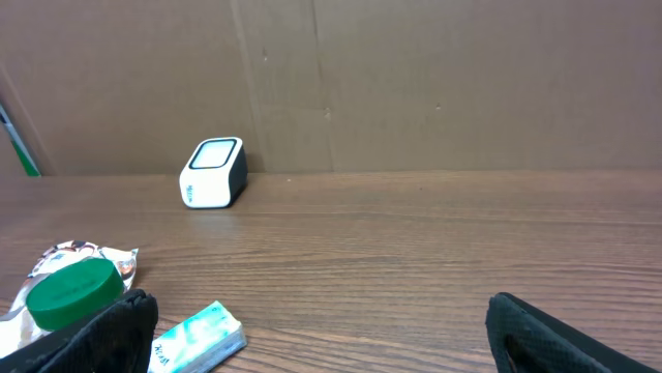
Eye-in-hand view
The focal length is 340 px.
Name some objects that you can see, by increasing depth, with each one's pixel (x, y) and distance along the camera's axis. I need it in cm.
green round lid: [74, 291], 27.8 cm
teal and white box: [200, 343], 28.6 cm
white plastic packet: [19, 330], 30.9 cm
white and black cube: [215, 175], 55.0 cm
green and white object: [28, 164], 89.9 cm

